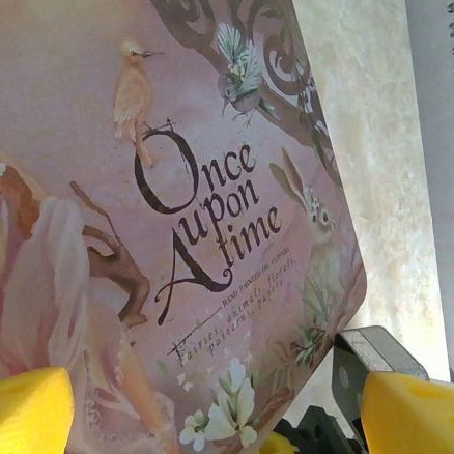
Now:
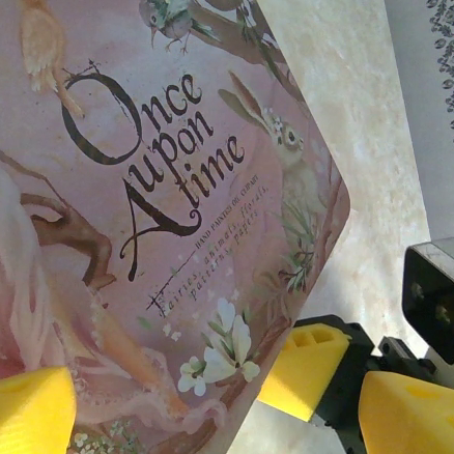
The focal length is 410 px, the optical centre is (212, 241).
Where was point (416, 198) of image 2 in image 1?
[423, 204]
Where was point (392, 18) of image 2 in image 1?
[411, 20]
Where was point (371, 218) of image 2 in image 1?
[380, 226]
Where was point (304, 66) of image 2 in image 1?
[325, 77]
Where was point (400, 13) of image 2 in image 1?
[420, 16]
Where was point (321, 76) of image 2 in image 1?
[341, 86]
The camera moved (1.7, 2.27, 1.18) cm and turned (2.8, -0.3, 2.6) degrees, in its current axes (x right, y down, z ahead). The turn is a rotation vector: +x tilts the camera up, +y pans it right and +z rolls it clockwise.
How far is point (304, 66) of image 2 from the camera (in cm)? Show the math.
Match in image 1: (325, 77)
Lens distortion: small
Without the rotation = (325, 77) rotated by (-2.8, 0.3, -2.6) degrees = (318, 95)
Shift in y = 95 − 66 = 29 px
Pixels from centre = 95 − 241 = -146 px
Depth = (focal length × move down − pixels from centre × move ahead) / shift = (410 × 2.27 − (-146) × 1.18) / 29 = (930.7 − (-172.28)) / 29 = 1102.98 / 29 = 38.0 cm
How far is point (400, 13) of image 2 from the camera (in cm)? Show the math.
Match in image 1: (420, 16)
Lens distortion: small
Without the rotation = (420, 16) rotated by (-2.8, 0.3, -2.6) degrees = (408, 32)
Shift in y = 32 − 13 = 19 px
Pixels from centre = 32 − 241 = -209 px
Depth = (focal length × move down − pixels from centre × move ahead) / shift = (410 × 2.27 − (-209) × 1.18) / 19 = (930.7 − (-246.62)) / 19 = 1177.32 / 19 = 62.0 cm
